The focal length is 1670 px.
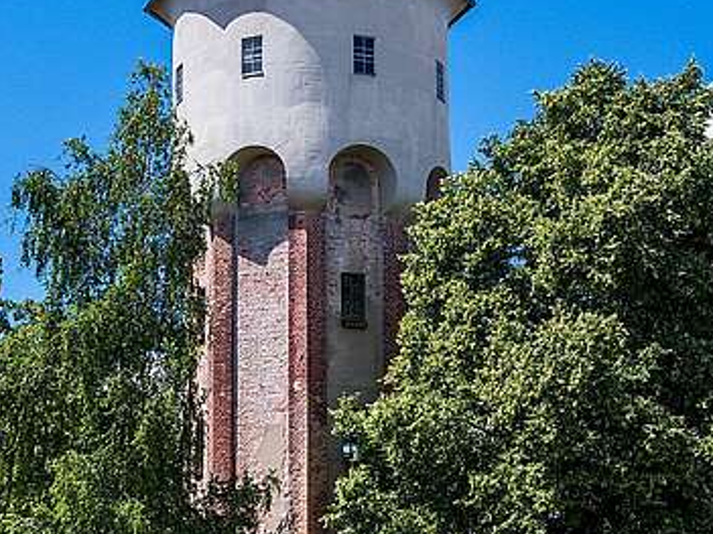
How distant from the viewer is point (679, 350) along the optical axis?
110ft

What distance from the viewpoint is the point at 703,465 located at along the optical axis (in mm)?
31794

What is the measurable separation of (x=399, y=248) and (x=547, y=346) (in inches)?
405

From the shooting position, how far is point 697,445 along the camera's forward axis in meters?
31.5

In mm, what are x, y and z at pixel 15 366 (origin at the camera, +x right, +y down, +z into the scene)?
(-7064, 2068, 35114)

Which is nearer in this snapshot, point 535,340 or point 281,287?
point 535,340

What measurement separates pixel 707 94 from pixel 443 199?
6344mm

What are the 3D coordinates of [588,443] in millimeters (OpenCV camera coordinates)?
(4365, 3332, 31344)

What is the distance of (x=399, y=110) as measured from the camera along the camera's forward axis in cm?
4216

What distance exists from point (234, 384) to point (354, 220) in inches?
200

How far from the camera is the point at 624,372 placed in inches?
1233

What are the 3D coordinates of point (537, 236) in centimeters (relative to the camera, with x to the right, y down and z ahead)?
(375, -63, 3458)

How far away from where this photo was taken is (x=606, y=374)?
31.3m

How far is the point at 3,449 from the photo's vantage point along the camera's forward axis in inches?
1383

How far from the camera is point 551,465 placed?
104 feet

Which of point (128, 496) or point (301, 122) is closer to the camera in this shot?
point (128, 496)

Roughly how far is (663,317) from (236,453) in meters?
11.4

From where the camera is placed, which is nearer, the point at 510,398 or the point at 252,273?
the point at 510,398

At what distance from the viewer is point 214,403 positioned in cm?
4006

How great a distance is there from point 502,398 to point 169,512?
23.6 ft

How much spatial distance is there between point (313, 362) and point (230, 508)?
17.3 ft
